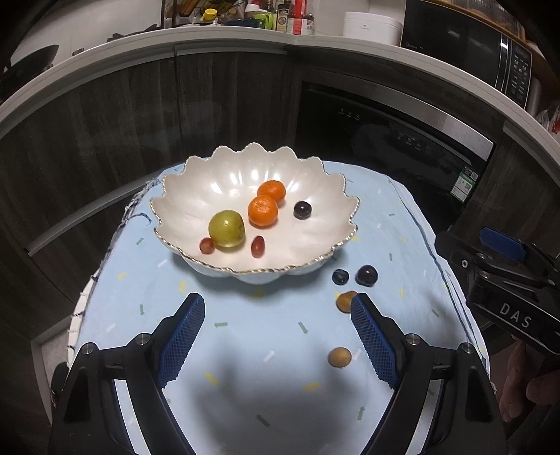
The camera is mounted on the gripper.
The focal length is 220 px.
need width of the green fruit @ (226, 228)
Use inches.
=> approximately 1.8 inches
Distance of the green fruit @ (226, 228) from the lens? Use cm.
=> approximately 25.5 centimetres
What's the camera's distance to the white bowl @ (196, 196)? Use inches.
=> approximately 13.0 inches
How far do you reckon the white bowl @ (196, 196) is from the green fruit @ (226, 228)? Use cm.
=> approximately 11.8 centimetres
